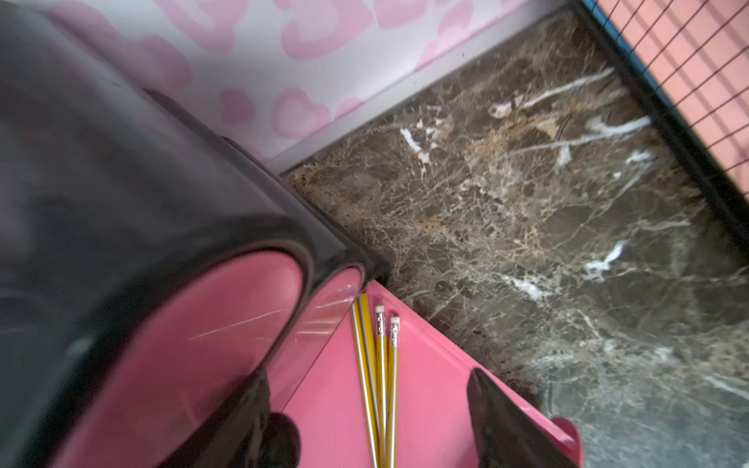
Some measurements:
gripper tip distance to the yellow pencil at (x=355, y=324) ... 11 cm
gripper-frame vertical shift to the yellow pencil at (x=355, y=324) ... down 6 cm
